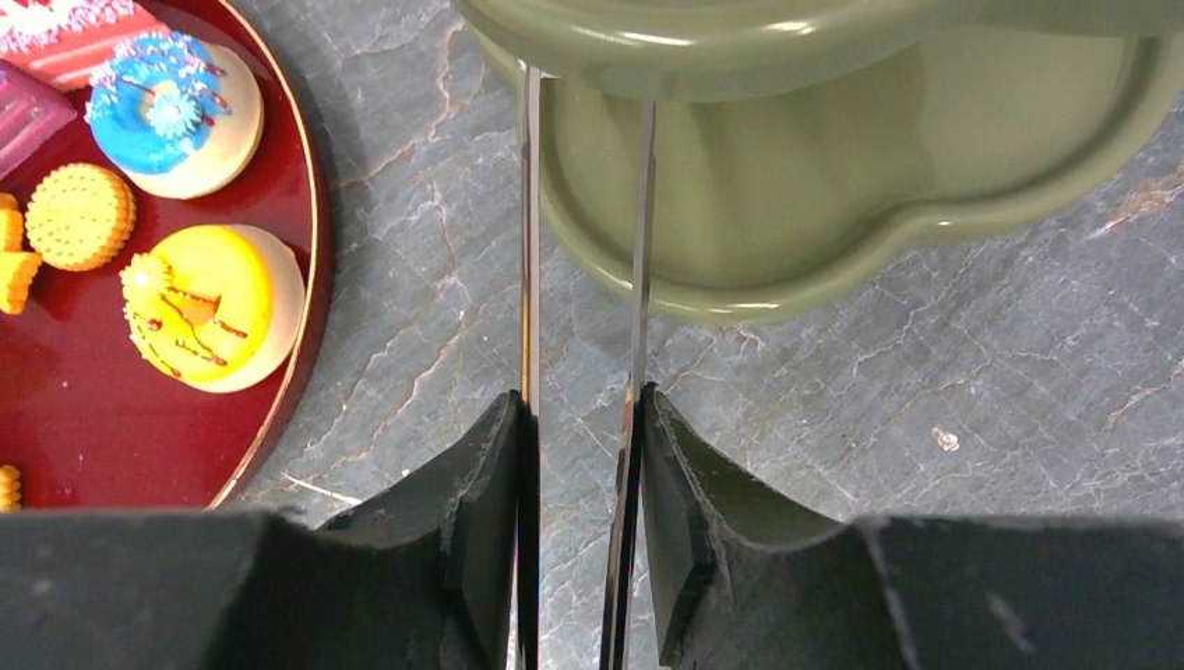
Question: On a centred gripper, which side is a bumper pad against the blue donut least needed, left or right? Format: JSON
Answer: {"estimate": "right"}

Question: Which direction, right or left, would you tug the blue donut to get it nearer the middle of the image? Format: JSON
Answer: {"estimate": "right"}

